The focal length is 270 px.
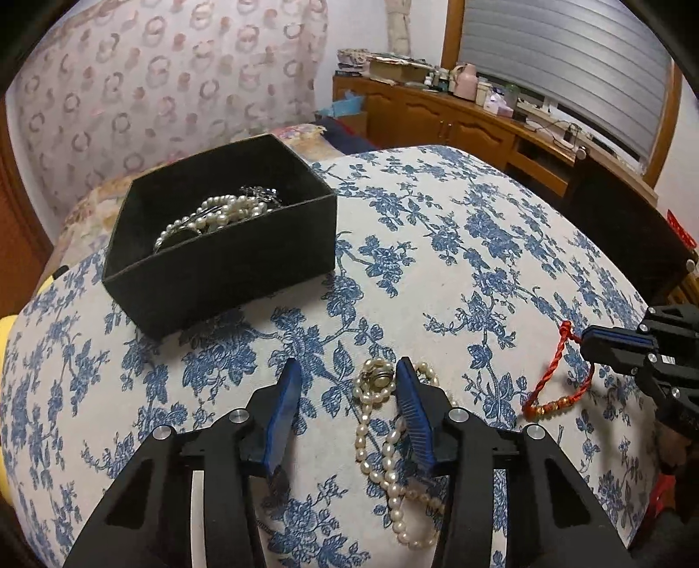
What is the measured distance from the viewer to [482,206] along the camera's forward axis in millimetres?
245

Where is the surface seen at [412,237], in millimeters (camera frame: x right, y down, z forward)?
(48, -47, 200)

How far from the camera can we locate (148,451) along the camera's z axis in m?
0.05

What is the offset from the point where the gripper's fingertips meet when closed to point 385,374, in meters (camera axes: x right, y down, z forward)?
(0.018, 0.003, -0.003)

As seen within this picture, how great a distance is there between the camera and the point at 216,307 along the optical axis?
5.57 inches

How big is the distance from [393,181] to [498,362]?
204 mm

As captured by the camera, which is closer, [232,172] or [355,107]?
[232,172]

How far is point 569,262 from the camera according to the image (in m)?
0.20

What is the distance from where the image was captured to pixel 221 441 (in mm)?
64

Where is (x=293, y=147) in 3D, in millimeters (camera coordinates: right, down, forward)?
(-239, -640, 1002)

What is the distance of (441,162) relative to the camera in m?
0.31

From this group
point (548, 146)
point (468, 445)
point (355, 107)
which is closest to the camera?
point (468, 445)

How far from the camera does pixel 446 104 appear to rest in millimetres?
1074

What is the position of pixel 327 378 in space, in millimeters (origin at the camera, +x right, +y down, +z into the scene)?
(-11, 40, 129)

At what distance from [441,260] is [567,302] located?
4.74 inches

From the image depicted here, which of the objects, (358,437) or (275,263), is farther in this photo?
(275,263)

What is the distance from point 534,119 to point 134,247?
1778 mm

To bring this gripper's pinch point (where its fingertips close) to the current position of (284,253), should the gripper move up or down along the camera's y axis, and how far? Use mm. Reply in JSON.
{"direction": "up", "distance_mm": 58}

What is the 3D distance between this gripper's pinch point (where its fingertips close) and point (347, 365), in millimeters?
4

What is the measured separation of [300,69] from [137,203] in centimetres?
203.6

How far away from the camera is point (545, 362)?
0.447 feet

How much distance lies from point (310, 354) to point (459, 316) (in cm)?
9.2

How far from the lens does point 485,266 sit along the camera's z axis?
0.612 ft

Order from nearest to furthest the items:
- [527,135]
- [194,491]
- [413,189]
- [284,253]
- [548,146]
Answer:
1. [194,491]
2. [284,253]
3. [413,189]
4. [548,146]
5. [527,135]

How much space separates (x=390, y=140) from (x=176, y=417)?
1807 millimetres

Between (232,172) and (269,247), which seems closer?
(269,247)

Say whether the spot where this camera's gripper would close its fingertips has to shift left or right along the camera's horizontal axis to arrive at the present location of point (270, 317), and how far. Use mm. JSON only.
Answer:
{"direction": "left", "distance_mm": 45}
